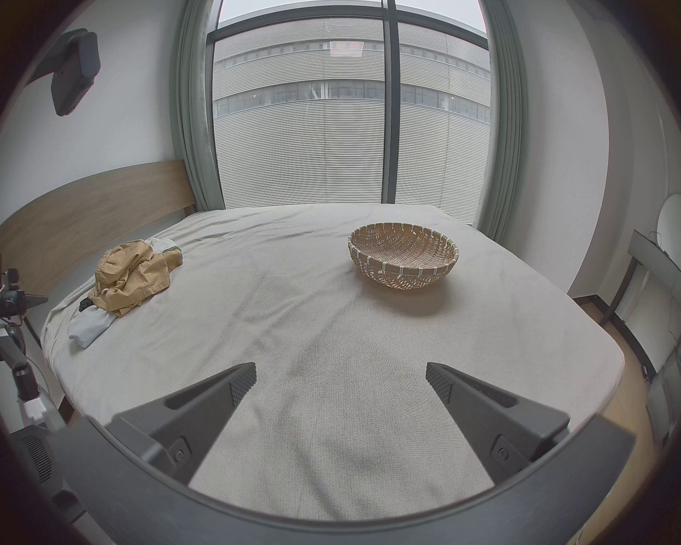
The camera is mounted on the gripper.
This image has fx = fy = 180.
> From where this photo was taken, how far away is the point at [396, 226]? Give it in m. A rough figure will do. Digits only.
0.6
> Work out how far the point at [339, 174] is from the camera's viewpoint. Give it in m. A rough figure will do. Digits only.
1.3
> From the camera, how far is the point at [409, 183]? Give it in m. A rough figure will do. Digits only.
1.3
> distance camera the point at [229, 177]
Give it in m. A rough figure will do. Digits only.
1.3
> 3 m: is the point at [375, 198] farther than that from the camera? Answer yes or no.
no
> From where this photo was taken, how far away is the point at [222, 153]? Give it in m. A rough figure will do. Digits only.
1.2
> What is the depth value of the point at [272, 289]? Give it in m. A rough figure will do. Digits only.
0.4
> Could you tell me how far apart the point at [396, 226] and the point at [409, 183] really are? Give it in m. A rough figure will do. Digits only.
1.0
